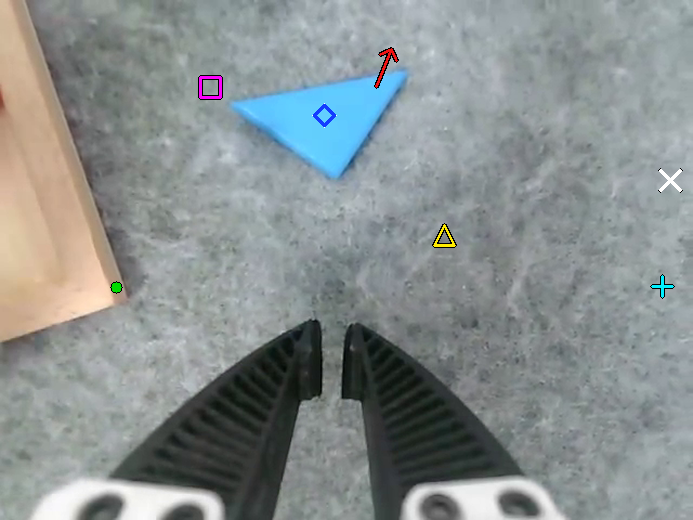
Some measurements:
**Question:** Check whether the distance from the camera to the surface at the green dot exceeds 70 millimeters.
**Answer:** Yes

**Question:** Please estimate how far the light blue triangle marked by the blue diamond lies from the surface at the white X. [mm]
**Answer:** 109

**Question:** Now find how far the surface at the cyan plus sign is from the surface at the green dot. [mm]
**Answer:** 161

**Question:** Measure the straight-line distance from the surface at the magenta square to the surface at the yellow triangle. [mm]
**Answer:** 78

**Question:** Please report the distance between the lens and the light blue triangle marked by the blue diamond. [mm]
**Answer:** 133

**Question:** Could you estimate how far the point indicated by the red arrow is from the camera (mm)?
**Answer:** 141

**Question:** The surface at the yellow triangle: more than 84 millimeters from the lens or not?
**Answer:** Yes

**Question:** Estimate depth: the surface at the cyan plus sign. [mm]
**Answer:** 154

